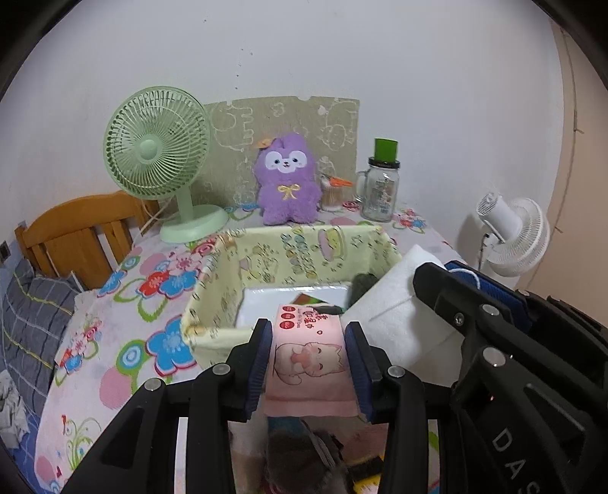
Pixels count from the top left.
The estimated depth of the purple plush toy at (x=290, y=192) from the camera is 0.47 meters.
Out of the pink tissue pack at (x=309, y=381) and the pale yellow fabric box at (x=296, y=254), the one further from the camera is the pale yellow fabric box.
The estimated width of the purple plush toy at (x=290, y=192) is 0.12 meters.
